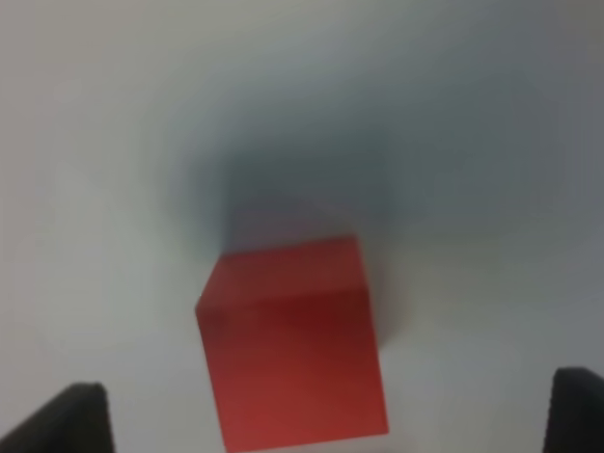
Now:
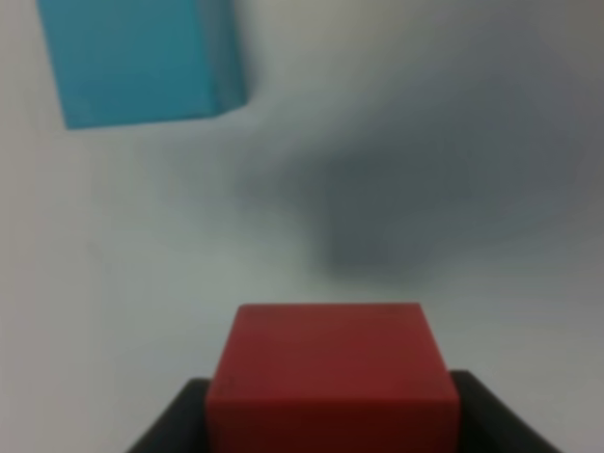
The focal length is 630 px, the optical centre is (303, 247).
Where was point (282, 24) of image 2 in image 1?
out of view
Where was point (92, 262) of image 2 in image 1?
out of view
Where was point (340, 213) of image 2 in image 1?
out of view
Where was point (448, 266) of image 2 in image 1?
out of view
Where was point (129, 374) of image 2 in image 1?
out of view
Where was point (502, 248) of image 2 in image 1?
out of view
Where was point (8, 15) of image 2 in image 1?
out of view
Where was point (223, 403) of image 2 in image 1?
moved
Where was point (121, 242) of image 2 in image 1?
out of view
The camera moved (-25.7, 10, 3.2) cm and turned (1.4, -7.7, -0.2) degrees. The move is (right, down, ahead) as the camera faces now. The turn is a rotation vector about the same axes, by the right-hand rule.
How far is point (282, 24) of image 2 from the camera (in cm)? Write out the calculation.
In image 1: out of view, so can't triangulate
Depth by eye ≈ 20.5 cm
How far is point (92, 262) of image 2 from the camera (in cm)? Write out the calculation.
In image 1: out of view, so can't triangulate
Depth by eye ≈ 23.4 cm
